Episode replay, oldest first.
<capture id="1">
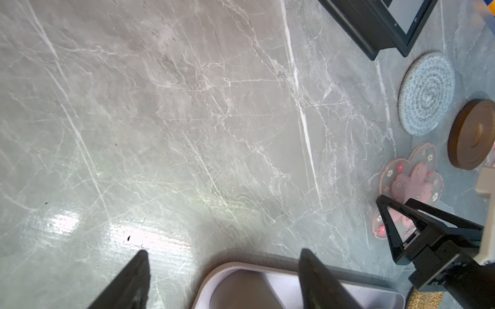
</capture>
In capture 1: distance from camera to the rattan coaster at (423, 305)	47 centimeters
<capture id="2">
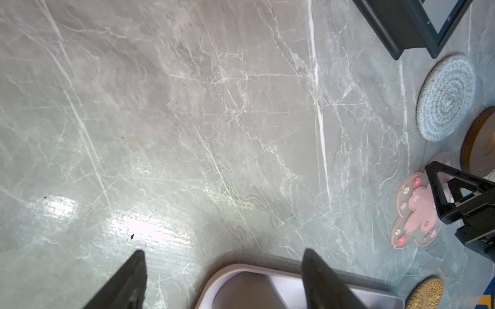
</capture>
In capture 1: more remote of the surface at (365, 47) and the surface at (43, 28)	The surface at (365, 47)
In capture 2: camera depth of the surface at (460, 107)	33 centimeters
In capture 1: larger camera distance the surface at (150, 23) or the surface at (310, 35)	The surface at (310, 35)
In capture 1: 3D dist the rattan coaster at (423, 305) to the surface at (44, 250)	61 centimeters
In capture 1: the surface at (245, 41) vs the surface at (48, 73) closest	The surface at (48, 73)
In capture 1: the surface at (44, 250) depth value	17 centimeters
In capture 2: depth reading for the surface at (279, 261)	28 centimeters
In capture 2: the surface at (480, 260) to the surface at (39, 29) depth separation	41 centimeters
